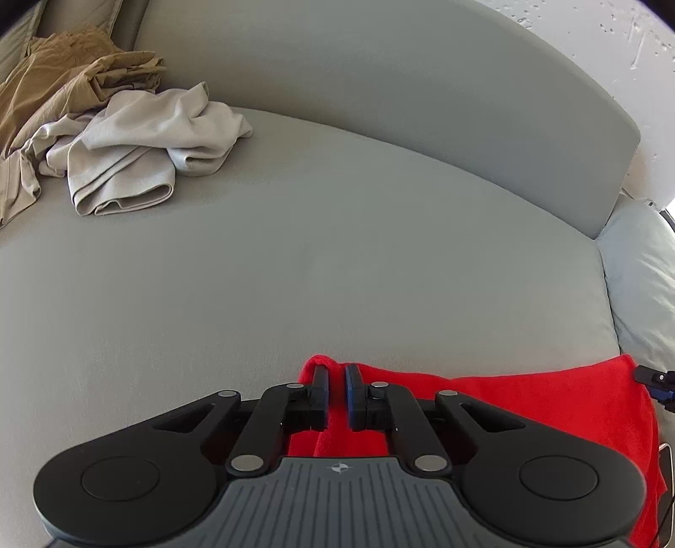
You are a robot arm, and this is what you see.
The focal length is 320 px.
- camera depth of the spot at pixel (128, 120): 197 mm
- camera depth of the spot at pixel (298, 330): 193 mm
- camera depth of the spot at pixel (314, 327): 197 mm
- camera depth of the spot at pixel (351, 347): 195 mm
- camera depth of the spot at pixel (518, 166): 368 mm
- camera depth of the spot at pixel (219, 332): 177 mm
